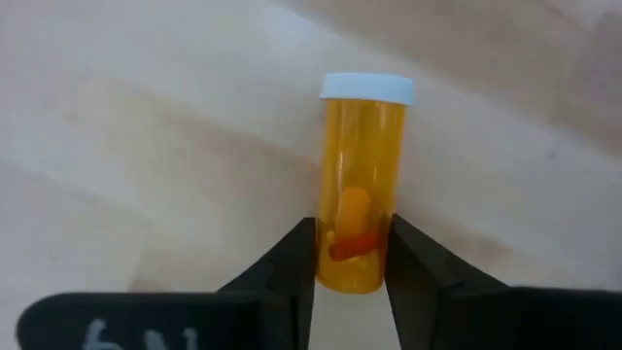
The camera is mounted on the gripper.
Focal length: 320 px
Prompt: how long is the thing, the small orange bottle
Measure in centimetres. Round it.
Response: 6

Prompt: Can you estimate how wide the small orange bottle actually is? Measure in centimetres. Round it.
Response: 2

